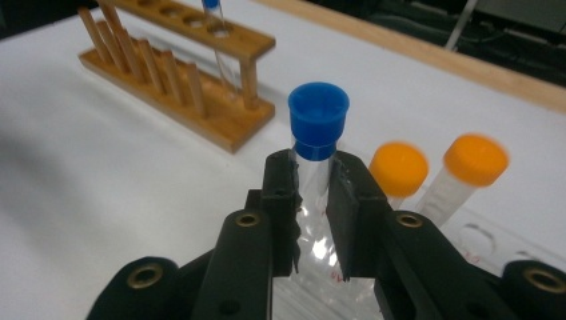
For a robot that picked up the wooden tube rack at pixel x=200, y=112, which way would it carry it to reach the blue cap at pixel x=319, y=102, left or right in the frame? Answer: Right
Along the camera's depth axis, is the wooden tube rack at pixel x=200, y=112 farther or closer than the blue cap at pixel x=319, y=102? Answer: Farther
